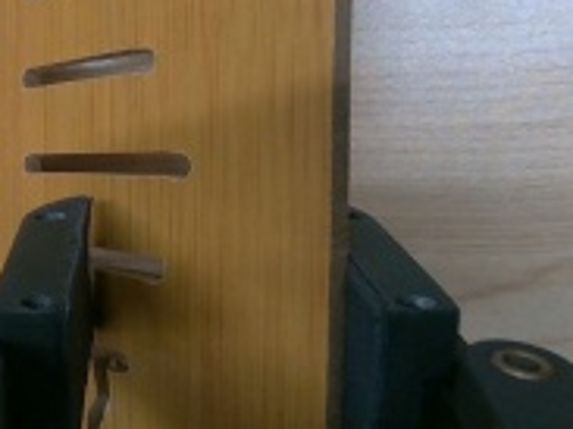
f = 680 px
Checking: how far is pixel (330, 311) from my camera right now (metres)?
0.08 m
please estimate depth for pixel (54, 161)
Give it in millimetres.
110 mm
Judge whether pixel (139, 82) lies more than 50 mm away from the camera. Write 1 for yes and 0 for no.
1
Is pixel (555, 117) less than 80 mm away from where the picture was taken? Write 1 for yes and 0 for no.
0
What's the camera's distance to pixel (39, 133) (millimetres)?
113 mm
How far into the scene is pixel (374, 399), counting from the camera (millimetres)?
78 mm
